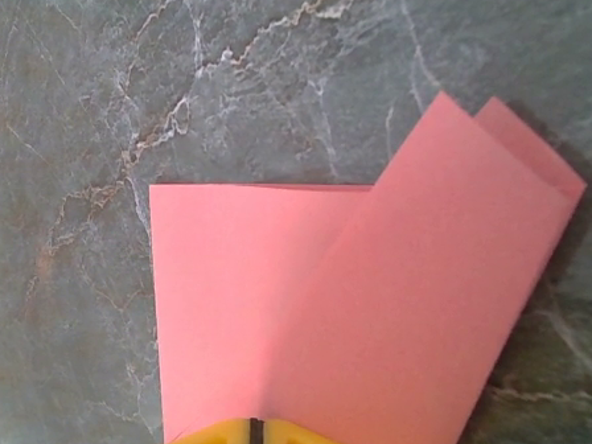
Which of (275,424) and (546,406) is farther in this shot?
(275,424)

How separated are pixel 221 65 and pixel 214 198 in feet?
0.075

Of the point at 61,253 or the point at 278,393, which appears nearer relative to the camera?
the point at 278,393

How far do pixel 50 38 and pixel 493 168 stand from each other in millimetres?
116

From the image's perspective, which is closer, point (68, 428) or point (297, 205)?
point (297, 205)

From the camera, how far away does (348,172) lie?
7.4cm

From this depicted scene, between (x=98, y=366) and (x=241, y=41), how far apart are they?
0.099m

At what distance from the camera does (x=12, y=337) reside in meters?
0.184

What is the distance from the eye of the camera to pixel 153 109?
0.103 meters

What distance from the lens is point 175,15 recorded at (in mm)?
95

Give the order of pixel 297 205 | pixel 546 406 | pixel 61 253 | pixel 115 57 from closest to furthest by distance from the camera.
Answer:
pixel 546 406, pixel 297 205, pixel 115 57, pixel 61 253

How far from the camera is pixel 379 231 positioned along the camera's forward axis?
7.2 cm

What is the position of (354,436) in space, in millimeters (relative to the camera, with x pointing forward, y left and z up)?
(78, -9, -33)

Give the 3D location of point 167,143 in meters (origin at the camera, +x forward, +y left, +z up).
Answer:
(0.102, 0.026, 0.016)

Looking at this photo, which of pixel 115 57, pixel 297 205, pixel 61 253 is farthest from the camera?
pixel 61 253

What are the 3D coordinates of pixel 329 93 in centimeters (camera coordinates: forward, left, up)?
(7.5, -0.5, 1.8)

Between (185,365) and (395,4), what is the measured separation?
0.078 meters

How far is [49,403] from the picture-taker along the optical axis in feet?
0.552

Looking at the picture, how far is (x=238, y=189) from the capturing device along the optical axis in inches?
3.49

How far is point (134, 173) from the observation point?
11.2 cm

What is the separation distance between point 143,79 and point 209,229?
3.5 centimetres

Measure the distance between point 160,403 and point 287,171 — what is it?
6.9 centimetres

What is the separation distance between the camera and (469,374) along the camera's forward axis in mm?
66
